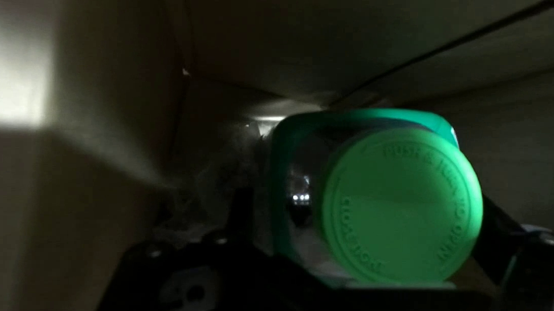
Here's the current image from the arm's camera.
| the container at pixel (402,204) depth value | 12.6 cm |
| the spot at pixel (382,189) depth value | 12.5 cm |
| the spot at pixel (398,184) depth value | 12.5 cm |
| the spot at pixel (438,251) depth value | 12.6 cm |
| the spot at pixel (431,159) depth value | 12.6 cm |
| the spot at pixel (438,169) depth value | 12.6 cm |
